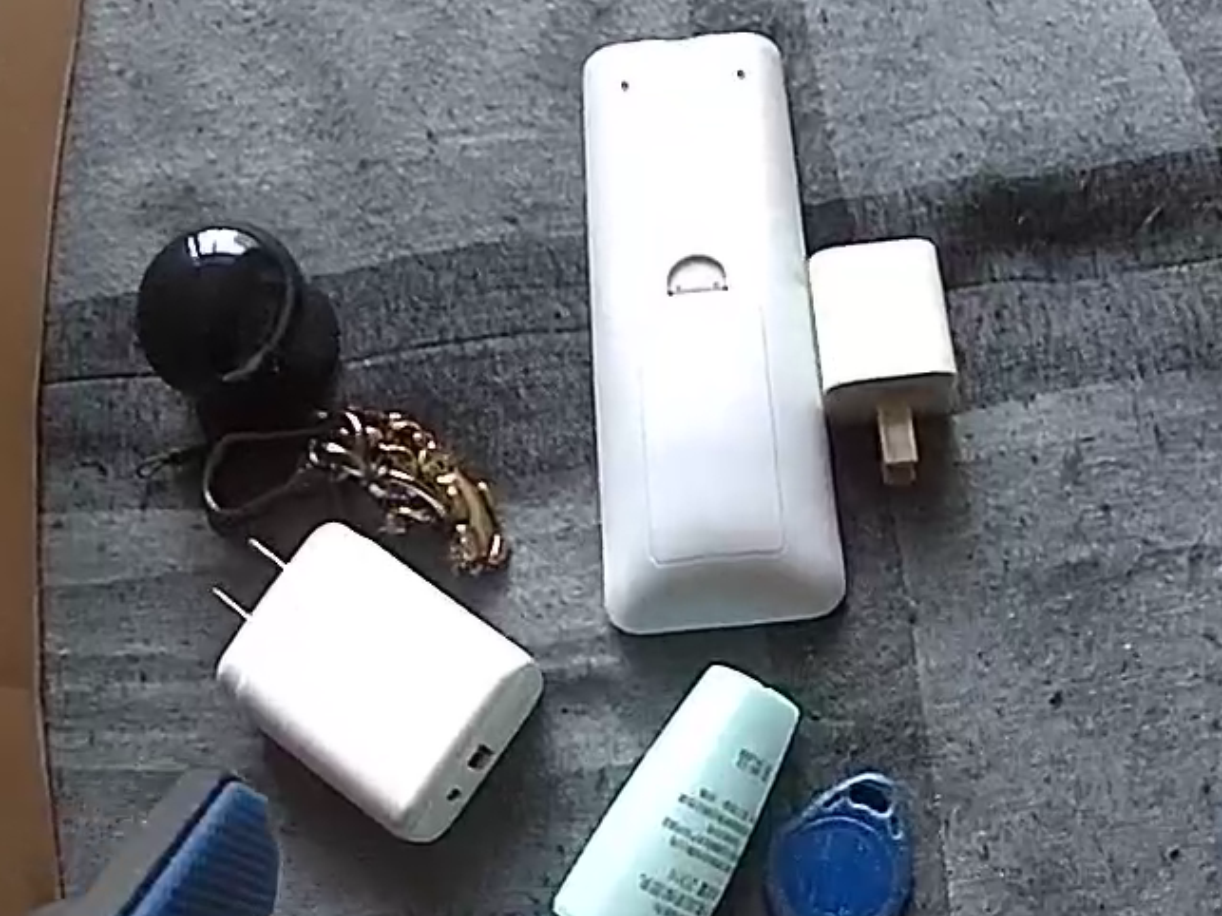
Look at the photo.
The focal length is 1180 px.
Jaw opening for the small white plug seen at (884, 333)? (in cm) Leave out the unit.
2.6
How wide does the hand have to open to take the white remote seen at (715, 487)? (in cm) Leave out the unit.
4.4
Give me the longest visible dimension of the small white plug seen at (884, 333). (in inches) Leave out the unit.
1.9
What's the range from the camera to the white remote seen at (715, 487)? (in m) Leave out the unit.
0.221
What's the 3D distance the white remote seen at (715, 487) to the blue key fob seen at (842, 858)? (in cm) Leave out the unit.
7.4
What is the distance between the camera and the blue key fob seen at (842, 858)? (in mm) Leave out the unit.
209
